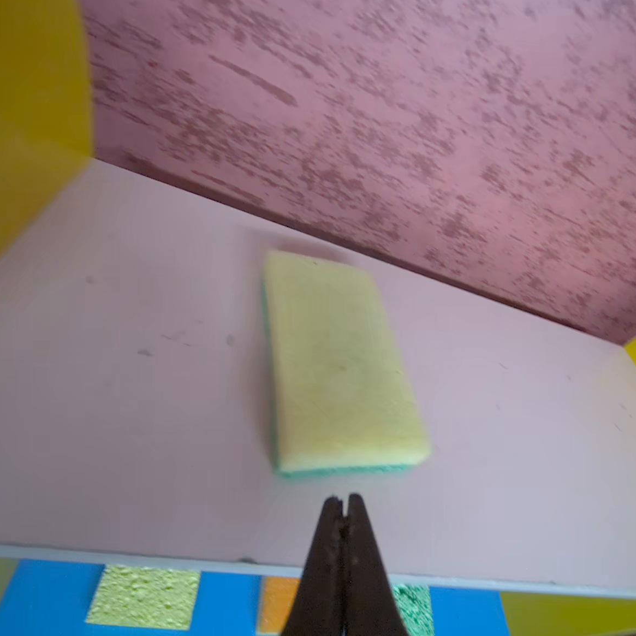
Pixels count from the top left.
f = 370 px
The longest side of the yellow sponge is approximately eleven centimetres.
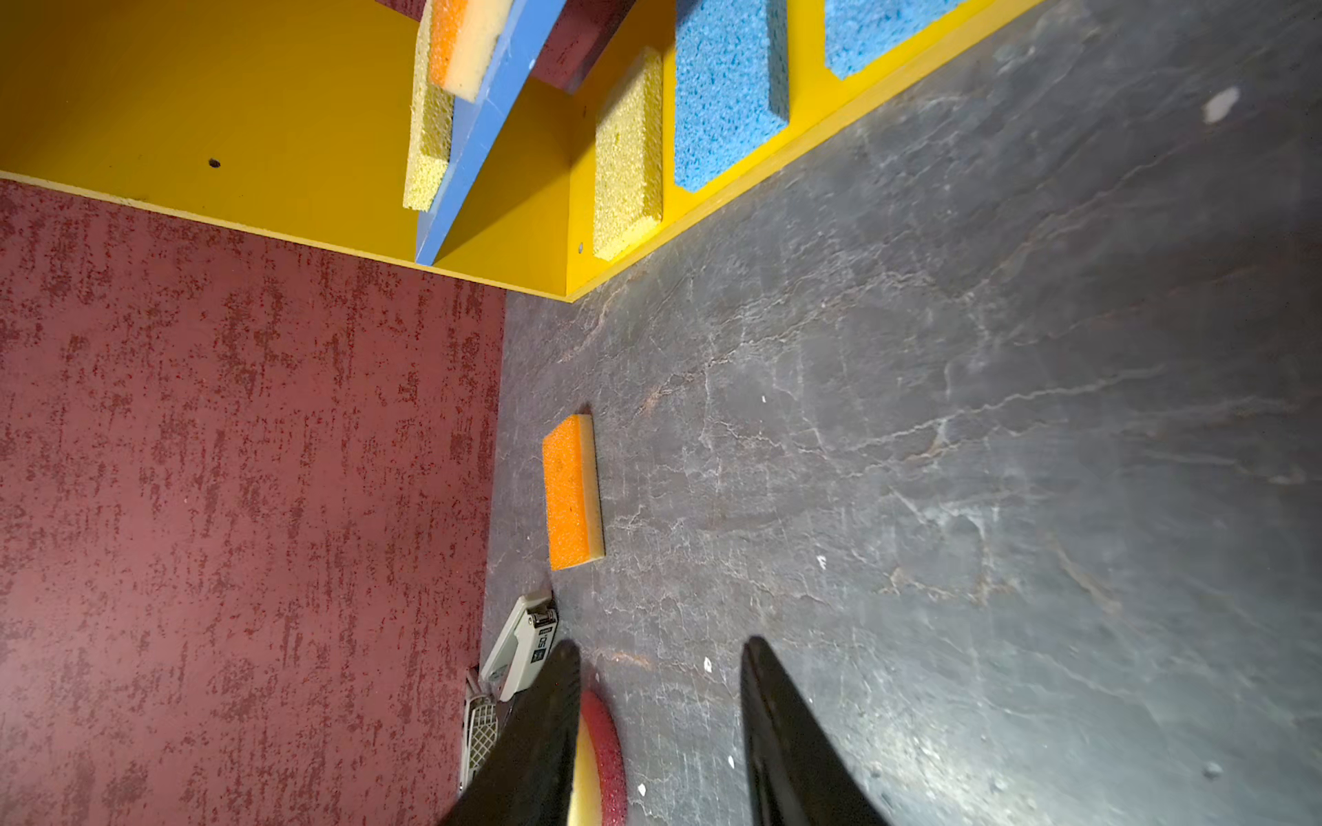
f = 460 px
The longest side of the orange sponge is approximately twelve centimetres.
